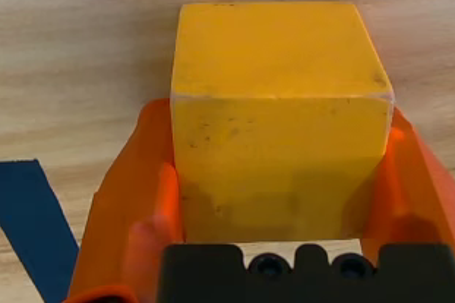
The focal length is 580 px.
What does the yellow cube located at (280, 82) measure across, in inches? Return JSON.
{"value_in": 1.6}

